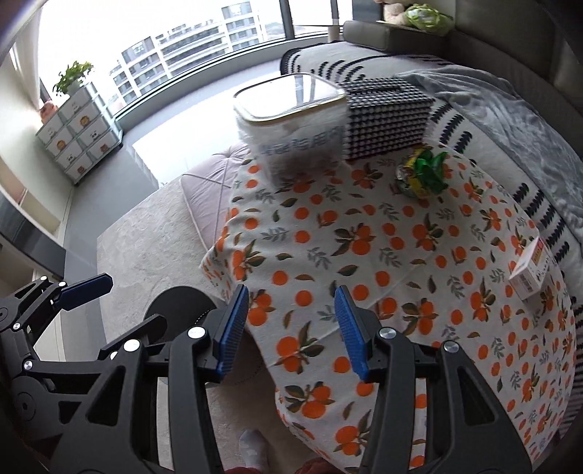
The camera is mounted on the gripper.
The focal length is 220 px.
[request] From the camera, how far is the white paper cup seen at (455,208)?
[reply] There isn't a white paper cup in this view.
